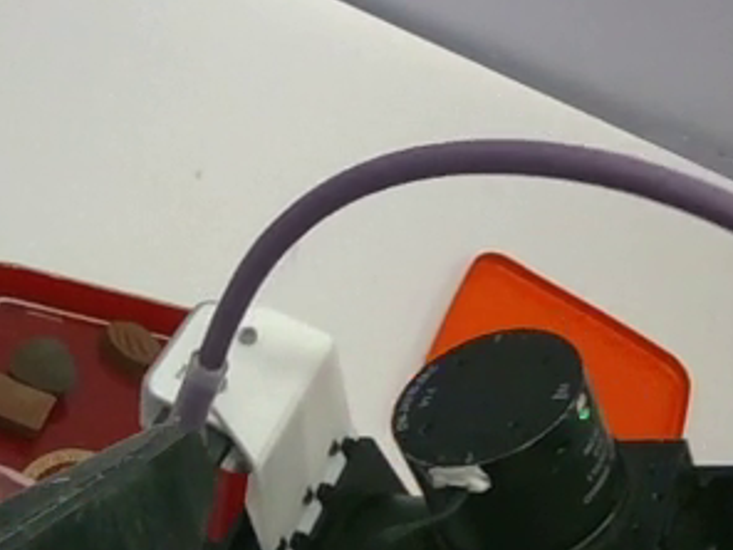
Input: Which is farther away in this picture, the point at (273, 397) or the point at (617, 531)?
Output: the point at (273, 397)
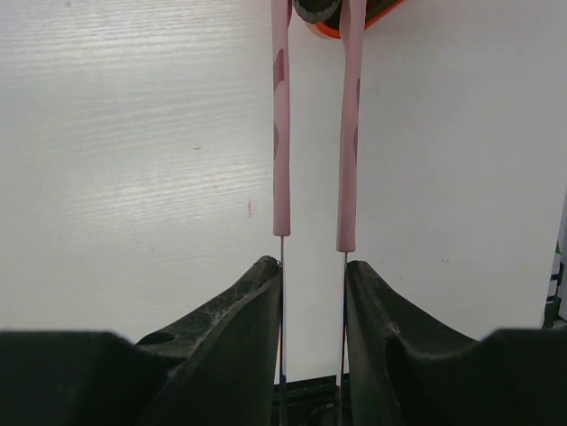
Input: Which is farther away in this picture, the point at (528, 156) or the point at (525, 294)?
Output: the point at (525, 294)
